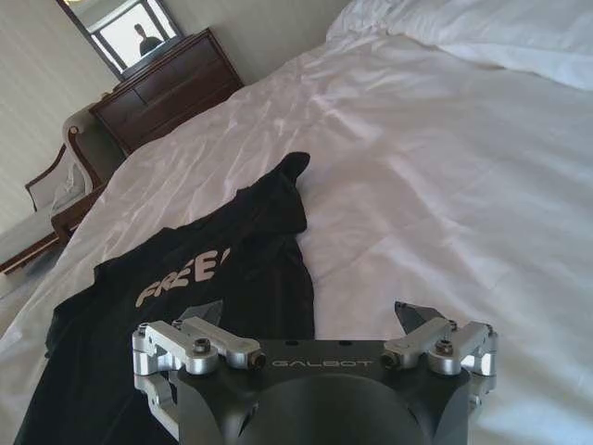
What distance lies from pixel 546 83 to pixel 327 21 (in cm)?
320.9

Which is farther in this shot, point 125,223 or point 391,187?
point 125,223

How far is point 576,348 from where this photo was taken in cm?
24.6

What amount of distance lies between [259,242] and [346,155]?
0.723 feet

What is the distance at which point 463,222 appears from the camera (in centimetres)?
37.1

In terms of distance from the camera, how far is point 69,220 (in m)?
1.74

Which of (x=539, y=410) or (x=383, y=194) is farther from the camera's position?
(x=383, y=194)

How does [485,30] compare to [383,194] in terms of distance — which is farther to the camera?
[485,30]

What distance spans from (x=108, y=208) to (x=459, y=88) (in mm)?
1002

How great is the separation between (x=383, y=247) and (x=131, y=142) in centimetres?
306.5

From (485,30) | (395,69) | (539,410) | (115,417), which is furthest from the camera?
(395,69)

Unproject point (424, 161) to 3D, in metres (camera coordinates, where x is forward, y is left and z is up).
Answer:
(0.473, -0.173, 0.083)

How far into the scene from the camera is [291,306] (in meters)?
0.41

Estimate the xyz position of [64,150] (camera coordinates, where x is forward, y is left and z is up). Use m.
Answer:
(3.309, 2.097, 0.688)

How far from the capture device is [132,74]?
3.13 m

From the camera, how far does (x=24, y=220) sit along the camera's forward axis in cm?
346.3

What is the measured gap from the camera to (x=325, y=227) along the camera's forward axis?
487 millimetres

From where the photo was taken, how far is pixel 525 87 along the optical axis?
475mm

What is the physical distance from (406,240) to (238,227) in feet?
0.94

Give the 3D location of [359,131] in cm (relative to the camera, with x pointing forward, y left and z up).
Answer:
(64.4, -12.0, 16.7)

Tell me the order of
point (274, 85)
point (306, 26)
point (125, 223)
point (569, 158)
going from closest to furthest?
point (569, 158), point (125, 223), point (274, 85), point (306, 26)

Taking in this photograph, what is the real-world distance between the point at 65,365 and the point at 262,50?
10.728 ft

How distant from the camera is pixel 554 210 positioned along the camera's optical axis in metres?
0.32
